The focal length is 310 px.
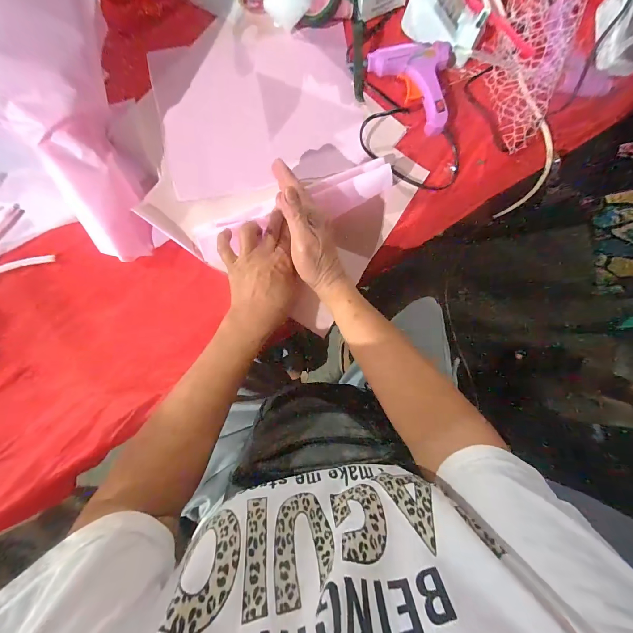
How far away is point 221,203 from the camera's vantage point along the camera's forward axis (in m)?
0.392

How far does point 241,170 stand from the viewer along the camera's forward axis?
0.395 meters

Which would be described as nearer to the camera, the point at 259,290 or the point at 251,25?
the point at 259,290

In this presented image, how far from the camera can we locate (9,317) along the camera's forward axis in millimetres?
377

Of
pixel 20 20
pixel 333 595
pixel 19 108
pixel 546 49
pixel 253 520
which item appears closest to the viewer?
pixel 333 595

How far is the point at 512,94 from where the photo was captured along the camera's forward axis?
398 millimetres

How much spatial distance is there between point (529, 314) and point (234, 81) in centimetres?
69.7

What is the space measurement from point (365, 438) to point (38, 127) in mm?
460

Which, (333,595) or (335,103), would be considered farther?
(335,103)

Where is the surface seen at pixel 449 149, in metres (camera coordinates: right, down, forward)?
(0.175, -0.218, 0.400)

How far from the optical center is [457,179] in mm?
412

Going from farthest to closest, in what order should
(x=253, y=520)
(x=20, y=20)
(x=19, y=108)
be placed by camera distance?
(x=19, y=108) > (x=20, y=20) > (x=253, y=520)

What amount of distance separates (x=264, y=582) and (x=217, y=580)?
0.097 feet

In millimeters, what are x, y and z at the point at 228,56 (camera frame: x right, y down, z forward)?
(-111, -328, 386)

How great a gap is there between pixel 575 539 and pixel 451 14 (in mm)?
534

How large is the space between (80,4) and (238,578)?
487 mm

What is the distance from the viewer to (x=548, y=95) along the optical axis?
0.386 metres

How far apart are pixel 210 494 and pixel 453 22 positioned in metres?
0.659

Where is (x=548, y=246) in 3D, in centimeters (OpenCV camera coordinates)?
(45.9, -14.0, 60.4)

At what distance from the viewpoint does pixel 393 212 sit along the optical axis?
15.74 inches

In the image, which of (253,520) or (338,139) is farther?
(338,139)

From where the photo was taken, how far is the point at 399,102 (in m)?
0.393

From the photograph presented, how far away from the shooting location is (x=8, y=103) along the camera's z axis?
0.286m
